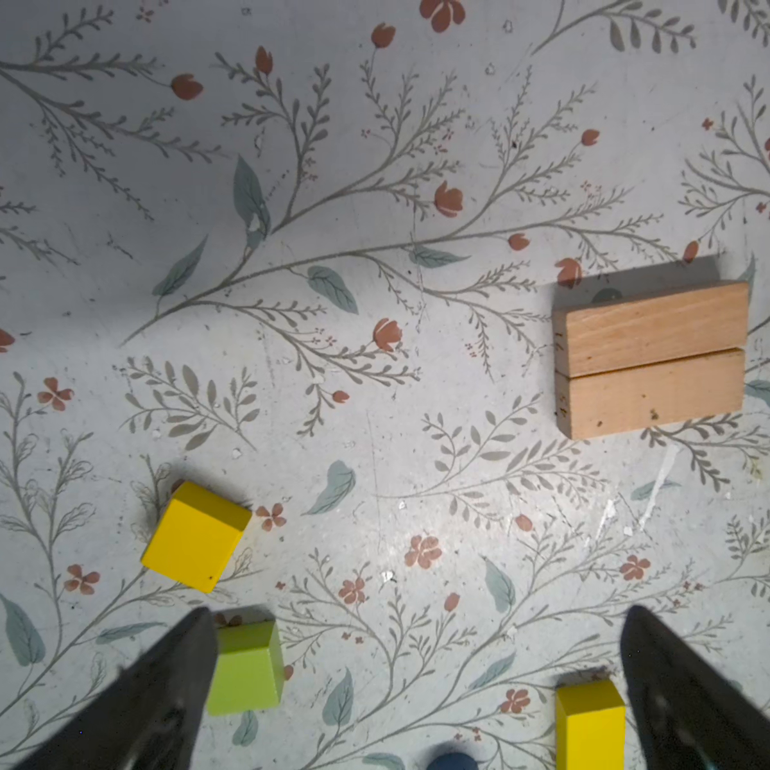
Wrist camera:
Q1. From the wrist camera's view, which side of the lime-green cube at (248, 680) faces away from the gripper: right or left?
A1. left

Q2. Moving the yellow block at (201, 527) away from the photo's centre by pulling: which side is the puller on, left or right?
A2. left

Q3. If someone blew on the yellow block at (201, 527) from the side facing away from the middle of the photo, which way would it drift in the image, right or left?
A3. right

